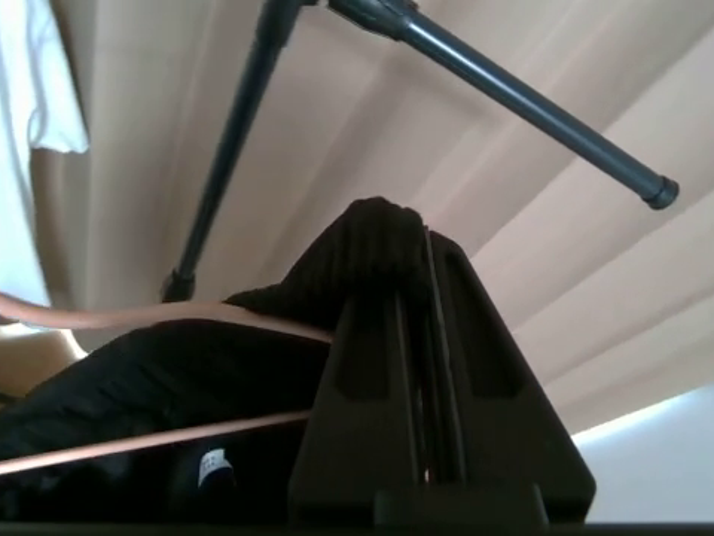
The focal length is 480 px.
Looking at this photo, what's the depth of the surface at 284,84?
The surface at 284,84 lies at roughly 604 mm from the camera.
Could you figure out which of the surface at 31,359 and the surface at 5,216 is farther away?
From the camera's viewpoint, the farther of the surface at 31,359 and the surface at 5,216 is the surface at 31,359.
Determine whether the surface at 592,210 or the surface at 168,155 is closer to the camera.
Looking at the surface at 592,210 and the surface at 168,155, what sits nearer the lens is the surface at 592,210.
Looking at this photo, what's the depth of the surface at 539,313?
From where the picture was taken, the surface at 539,313 is about 861 mm away.
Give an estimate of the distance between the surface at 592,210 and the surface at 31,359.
The estimated distance from the surface at 31,359 to the surface at 592,210 is 1205 mm.
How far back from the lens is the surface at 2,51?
The scene depth at the surface at 2,51 is 530 mm.
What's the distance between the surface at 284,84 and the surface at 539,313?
Straight-line distance, the surface at 284,84 to the surface at 539,313: 578 mm.
